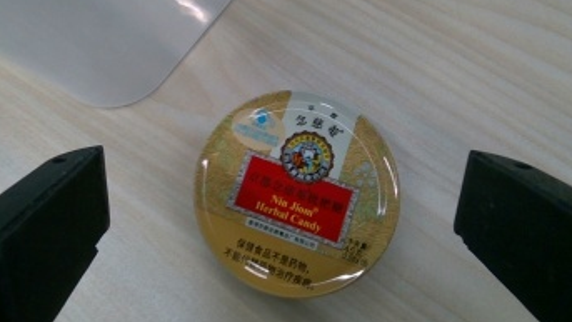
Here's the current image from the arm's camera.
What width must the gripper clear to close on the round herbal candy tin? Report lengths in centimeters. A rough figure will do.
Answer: 7
